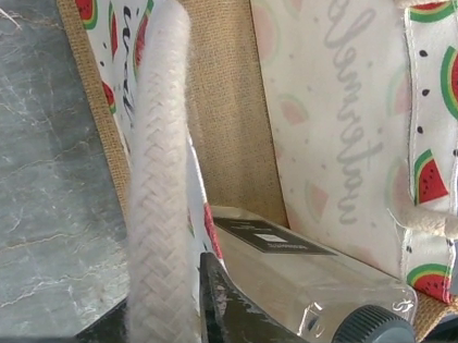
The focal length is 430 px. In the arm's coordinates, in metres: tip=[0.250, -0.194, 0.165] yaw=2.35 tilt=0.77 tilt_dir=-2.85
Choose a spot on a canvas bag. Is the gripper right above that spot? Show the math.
Canvas bag: pixel (229, 119)
Where the gripper would land: (95, 190)
Error right in the picture ~ 0.099 m
Error up in the picture ~ 0.045 m
Picture right, in the arm's axes = (cos(yaw), sin(yaw)) = (cos(2.35), sin(2.35)) = (-0.703, 0.711)
Picture up, in the arm's axes = (-sin(yaw), cos(yaw)) = (-0.711, -0.703)
Move = error right * picture right + error up * picture up = 0.099 * (-0.703, 0.711) + 0.045 * (-0.711, -0.703) = (-0.102, 0.039) m
Goal = tip + move = (0.250, -0.194) + (-0.102, 0.039) = (0.148, -0.155) m
Length of the move = sqrt((-0.102)**2 + 0.039**2) = 0.109 m
Lined up (within 0.02 m)? 0.109 >= 0.02, so no
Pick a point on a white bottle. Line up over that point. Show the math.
White bottle: pixel (331, 298)
Where the gripper would land: (95, 190)
Error right in the picture ~ 0.065 m
Error up in the picture ~ -0.026 m
Picture right, in the arm's axes = (cos(yaw), sin(yaw)) = (cos(2.35), sin(2.35)) = (-0.703, 0.711)
Picture up, in the arm's axes = (-sin(yaw), cos(yaw)) = (-0.711, -0.703)
Move = error right * picture right + error up * picture up = 0.065 * (-0.703, 0.711) + (-0.026) * (-0.711, -0.703) = (-0.027, 0.064) m
Goal = tip + move = (0.250, -0.194) + (-0.027, 0.064) = (0.223, -0.130) m
Length of the move = sqrt((-0.027)**2 + 0.064**2) = 0.069 m
Lined up to begin with (within 0.02 m)? 0.069 >= 0.02, so no
